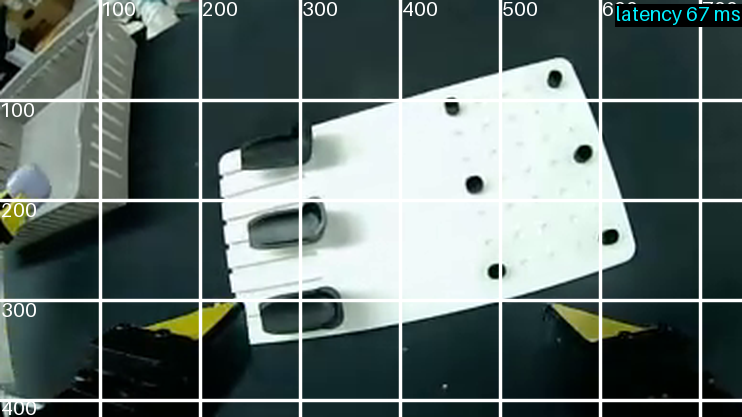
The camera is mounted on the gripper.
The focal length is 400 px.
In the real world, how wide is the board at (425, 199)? Approx. 6.2 inches
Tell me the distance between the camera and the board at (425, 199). Approx. 11.1 inches
